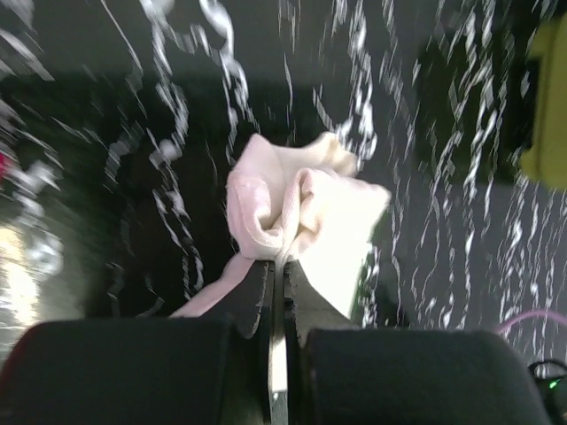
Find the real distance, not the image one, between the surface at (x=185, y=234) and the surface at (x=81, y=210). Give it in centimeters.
I get 7.3 cm.
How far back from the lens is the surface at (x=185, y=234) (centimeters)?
Depth: 26.8 cm.
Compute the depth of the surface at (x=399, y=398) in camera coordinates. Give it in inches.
1.3 in.
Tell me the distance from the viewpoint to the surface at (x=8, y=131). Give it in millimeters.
Maybe 203 mm.
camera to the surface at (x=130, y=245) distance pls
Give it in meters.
Around 0.249 m.
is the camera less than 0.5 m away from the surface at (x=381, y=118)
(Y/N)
Y
